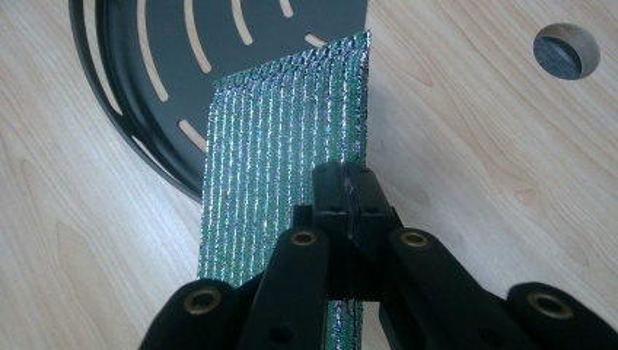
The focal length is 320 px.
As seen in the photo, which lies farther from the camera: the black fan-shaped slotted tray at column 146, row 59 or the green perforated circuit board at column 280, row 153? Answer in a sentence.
The black fan-shaped slotted tray is farther.

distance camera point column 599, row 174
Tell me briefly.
Estimated at 227 mm.

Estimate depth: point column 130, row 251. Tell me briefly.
Approximately 226 mm.

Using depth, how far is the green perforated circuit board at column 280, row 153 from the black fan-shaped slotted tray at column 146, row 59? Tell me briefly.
Approximately 182 mm.

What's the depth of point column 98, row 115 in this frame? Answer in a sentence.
The depth is 248 mm.

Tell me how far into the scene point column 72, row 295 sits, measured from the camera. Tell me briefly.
Somewhere near 221 mm.

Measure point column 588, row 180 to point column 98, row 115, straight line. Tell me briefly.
371 mm or so.

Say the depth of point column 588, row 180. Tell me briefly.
About 227 mm.

